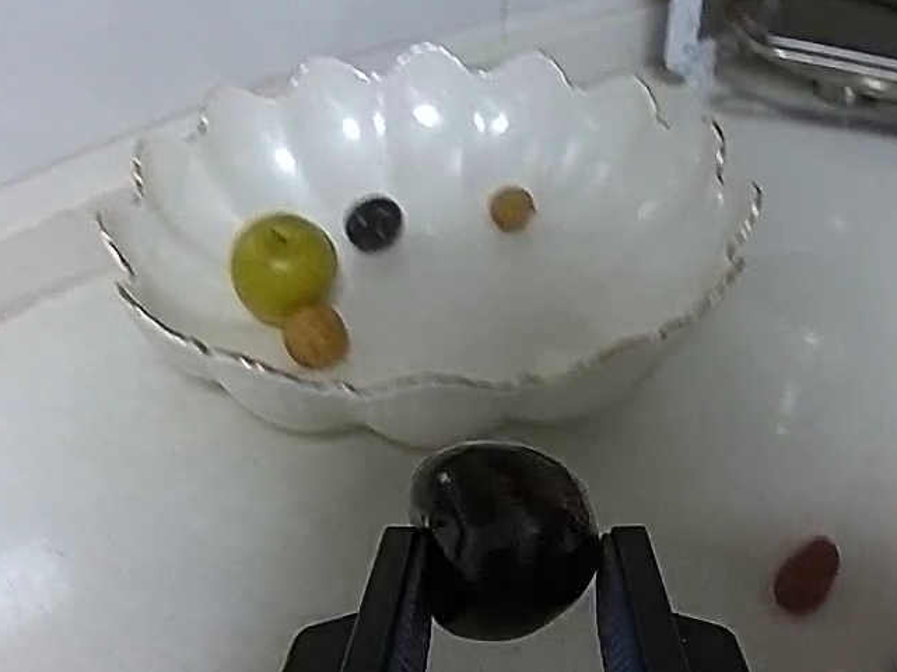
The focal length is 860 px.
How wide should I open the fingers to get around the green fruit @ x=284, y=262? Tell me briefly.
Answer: About 4.7 centimetres.
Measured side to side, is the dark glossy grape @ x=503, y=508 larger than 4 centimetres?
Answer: No
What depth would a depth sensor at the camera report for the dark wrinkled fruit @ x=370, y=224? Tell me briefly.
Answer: Roughly 41.3 centimetres.
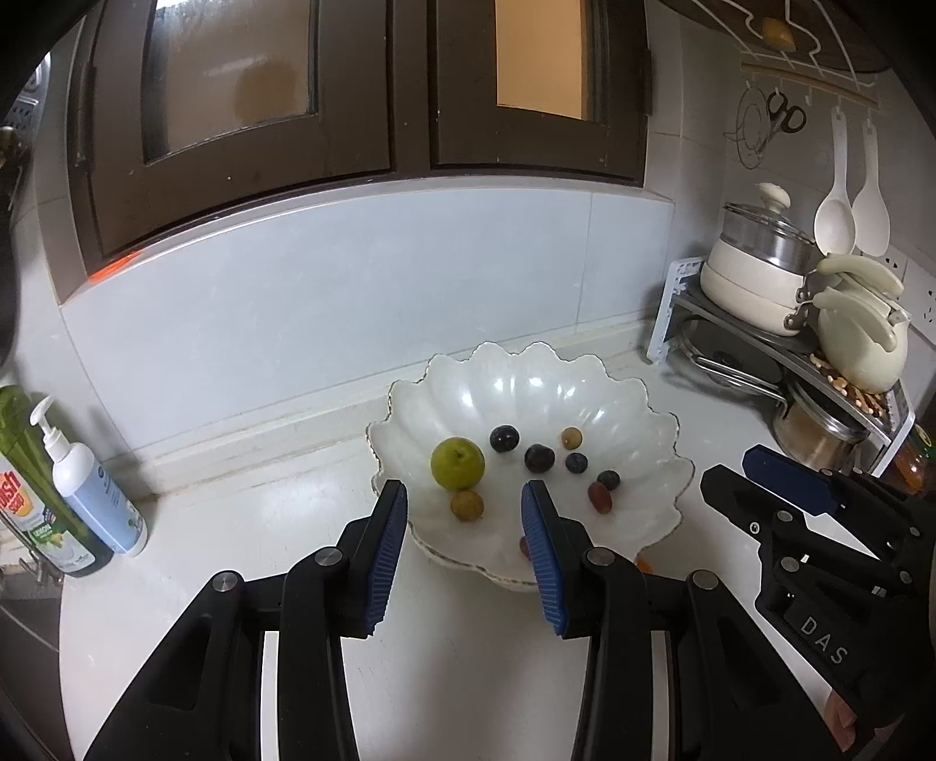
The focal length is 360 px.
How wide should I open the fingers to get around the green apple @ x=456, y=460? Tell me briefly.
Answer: About 4.7 centimetres.
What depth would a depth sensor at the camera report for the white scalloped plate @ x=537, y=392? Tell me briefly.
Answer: Roughly 40.6 centimetres.
